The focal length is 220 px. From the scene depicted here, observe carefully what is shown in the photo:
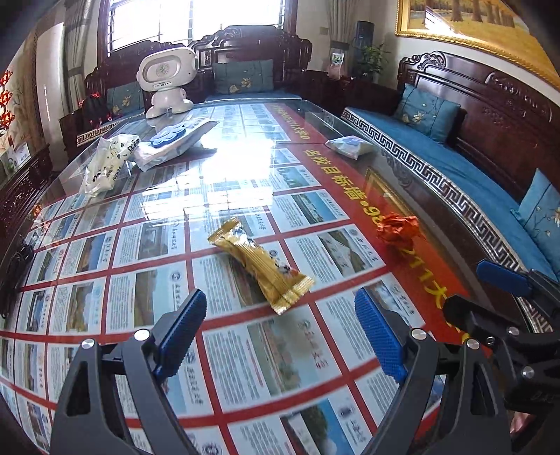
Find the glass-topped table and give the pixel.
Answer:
[244,350]

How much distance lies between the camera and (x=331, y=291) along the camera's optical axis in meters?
0.196

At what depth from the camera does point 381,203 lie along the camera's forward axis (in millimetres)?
306

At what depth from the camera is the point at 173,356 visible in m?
0.068

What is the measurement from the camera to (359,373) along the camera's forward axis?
14.0 centimetres

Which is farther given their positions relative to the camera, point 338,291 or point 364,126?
point 364,126

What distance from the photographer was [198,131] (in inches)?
15.97

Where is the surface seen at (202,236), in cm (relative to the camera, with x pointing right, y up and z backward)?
(-9.1, -0.3, -23.7)

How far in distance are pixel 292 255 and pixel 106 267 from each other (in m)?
0.222

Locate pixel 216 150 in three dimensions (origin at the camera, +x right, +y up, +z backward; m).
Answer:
(-0.135, 0.173, -0.409)

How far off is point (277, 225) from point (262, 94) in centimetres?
160.9

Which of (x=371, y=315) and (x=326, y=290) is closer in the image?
(x=371, y=315)

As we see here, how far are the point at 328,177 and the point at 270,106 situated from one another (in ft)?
1.963

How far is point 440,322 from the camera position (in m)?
0.167

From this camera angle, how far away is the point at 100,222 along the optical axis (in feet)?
0.788

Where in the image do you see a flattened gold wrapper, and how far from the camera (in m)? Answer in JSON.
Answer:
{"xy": [259, 264], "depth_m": 0.179}

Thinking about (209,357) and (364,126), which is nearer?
(209,357)

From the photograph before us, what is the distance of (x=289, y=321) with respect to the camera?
0.568 ft

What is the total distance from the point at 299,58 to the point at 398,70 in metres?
0.884
